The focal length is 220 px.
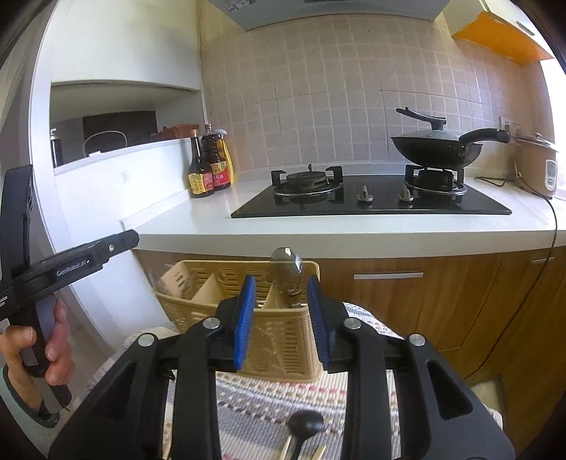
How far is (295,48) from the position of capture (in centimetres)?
68.7

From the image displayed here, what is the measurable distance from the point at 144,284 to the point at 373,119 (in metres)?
1.04

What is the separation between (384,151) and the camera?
79.0 centimetres

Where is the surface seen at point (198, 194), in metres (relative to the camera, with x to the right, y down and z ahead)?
(-0.326, -0.140, 0.795)

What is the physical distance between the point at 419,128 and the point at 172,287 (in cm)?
97.7

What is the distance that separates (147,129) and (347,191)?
1.05 metres

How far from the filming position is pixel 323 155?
0.87 metres

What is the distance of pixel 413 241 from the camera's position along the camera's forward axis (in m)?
0.33

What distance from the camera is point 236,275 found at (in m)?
0.26

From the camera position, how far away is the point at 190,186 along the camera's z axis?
33.11 inches

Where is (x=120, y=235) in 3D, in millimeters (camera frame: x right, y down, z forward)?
(-158, 5, 169)

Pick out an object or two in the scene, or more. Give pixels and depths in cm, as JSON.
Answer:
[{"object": "striped mat", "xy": [269, 400], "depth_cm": 20.7}, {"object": "yellow basket", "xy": [276, 343], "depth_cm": 19.2}]

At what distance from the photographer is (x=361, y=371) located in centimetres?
5.2

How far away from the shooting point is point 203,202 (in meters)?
0.71

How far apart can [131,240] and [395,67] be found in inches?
39.93

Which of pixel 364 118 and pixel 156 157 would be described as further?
pixel 364 118

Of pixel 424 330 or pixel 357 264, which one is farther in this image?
pixel 424 330

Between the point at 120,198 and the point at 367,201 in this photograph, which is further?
the point at 120,198
